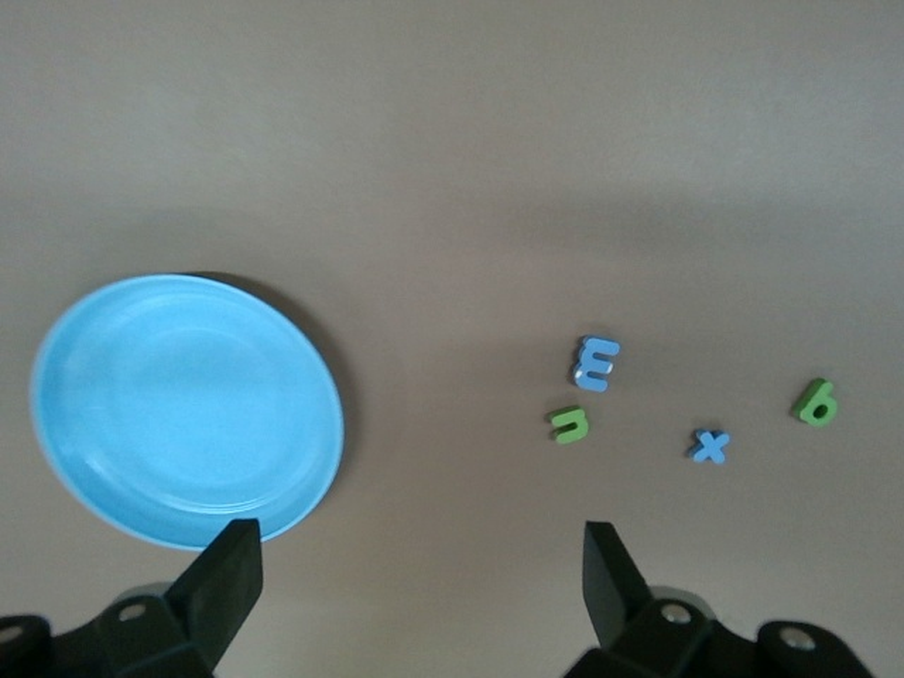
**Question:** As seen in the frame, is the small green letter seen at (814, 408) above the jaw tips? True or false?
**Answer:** True

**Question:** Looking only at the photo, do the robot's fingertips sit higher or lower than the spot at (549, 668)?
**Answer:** Higher

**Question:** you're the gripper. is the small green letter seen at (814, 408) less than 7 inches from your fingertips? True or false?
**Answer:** False

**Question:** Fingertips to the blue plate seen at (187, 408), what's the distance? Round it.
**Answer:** 11 inches

